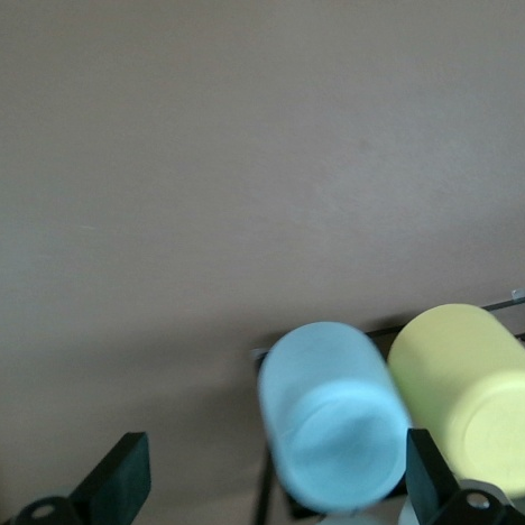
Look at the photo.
Input: depth from camera for the light blue cup at [338, 423]
Output: 187 millimeters.
Input: depth from camera for the yellow cup at [499, 420]
Output: 176 millimeters.
Input: Aligning with the yellow cup at [499, 420]. Lateral correction? Vertical correction?
Output: Right 89 millimeters, up 2 millimeters.
Input: Quick one: is the light blue cup at [338, 423] leftward of the tool tip?
Output: No.
